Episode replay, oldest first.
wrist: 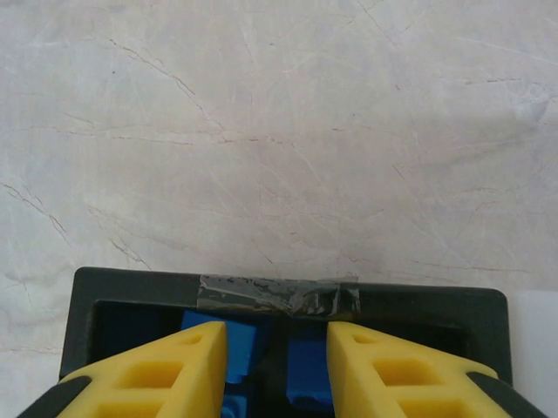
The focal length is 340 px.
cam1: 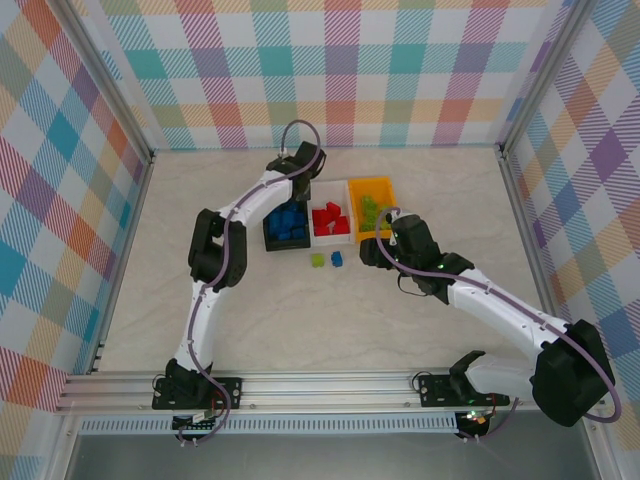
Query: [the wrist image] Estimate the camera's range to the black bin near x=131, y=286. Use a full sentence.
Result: From where the picture was taken, the black bin near x=131, y=286 is about 11 cm away.
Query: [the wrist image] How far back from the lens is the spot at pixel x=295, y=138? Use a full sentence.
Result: The camera's distance to the spot at pixel x=295, y=138 comes out to 18 cm.
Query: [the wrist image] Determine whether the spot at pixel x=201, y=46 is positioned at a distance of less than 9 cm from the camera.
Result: No.
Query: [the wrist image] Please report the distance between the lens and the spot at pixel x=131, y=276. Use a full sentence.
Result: From the lens, the spot at pixel x=131, y=276 is about 11 cm away.
